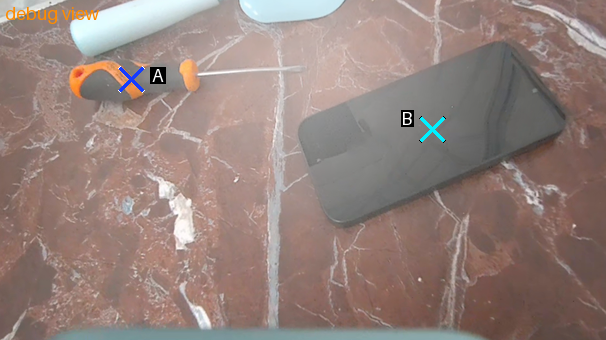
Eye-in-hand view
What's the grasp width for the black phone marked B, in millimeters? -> 70 millimetres.
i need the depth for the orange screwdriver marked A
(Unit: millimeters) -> 279 millimetres.
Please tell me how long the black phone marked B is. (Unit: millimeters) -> 147 millimetres.
